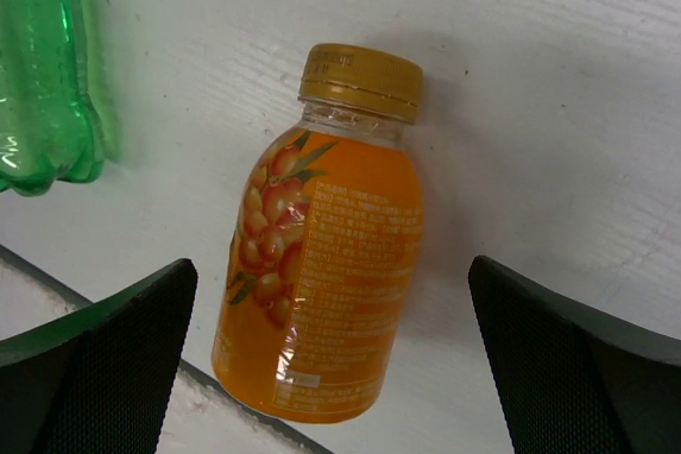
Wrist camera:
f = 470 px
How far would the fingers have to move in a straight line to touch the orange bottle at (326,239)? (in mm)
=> The gap is 19 mm.
